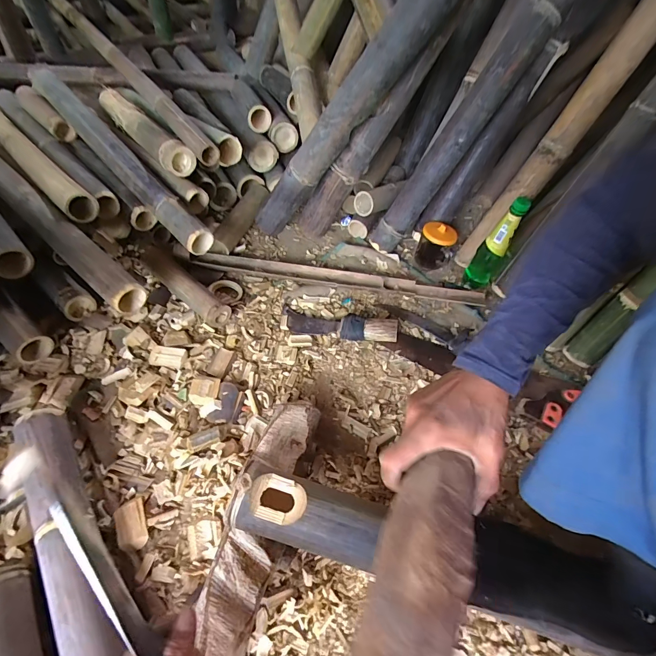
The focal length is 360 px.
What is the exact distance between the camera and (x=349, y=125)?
66.6 cm

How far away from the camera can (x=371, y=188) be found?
0.876 m

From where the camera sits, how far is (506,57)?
668 millimetres

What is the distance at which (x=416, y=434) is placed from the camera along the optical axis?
327 millimetres

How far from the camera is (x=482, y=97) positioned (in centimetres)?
68.0

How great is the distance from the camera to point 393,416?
62.7cm

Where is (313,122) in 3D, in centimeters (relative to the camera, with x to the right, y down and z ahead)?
(-3.0, -41.9, 75.3)

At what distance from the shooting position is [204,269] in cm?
79.0

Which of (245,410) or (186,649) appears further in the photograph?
(245,410)

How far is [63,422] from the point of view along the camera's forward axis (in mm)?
520

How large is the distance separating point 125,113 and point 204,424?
73.2cm

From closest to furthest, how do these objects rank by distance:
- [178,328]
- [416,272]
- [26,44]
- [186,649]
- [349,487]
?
1. [186,649]
2. [349,487]
3. [178,328]
4. [416,272]
5. [26,44]

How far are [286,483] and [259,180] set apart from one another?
0.759 m

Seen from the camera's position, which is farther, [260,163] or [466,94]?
[260,163]

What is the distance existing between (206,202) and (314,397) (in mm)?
479

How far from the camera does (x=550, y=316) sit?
34.9cm

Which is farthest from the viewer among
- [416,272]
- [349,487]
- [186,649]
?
[416,272]

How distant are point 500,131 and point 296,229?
1.594 ft

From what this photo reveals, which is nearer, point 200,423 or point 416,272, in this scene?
point 200,423

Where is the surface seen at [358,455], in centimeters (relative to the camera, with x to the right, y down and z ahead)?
(5.0, 20.8, 58.6)

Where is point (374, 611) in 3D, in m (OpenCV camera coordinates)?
(0.031, 0.190, 0.238)

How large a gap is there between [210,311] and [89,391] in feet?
0.770

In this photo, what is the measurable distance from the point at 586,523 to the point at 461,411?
0.130 meters
